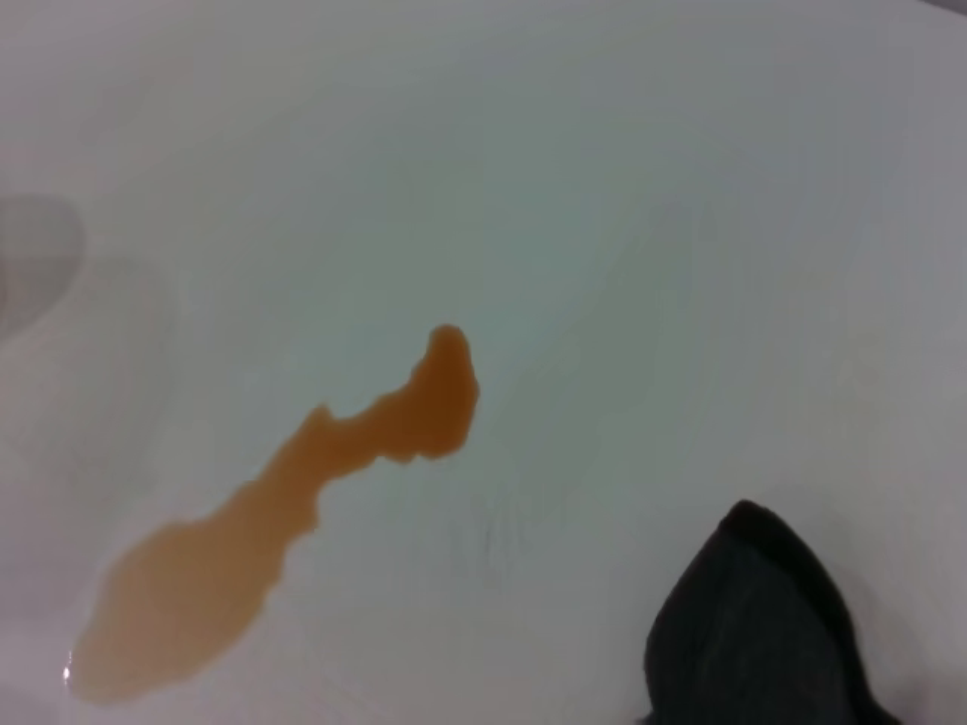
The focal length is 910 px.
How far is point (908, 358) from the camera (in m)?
0.28
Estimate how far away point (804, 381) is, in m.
0.28
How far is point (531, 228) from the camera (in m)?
0.33
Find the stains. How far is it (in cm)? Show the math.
Position in the image: (274, 521)
Endpoints: (70, 683), (474, 373)
Span in pixels = sqrt((474 - 70)^2 + (683 - 373)^2) = 509 px
Physical span ≈ 15.1 cm
Distance from the camera = focal length * physical span / span in pixels = 910 * 15.1 / 509 = 27.0 cm
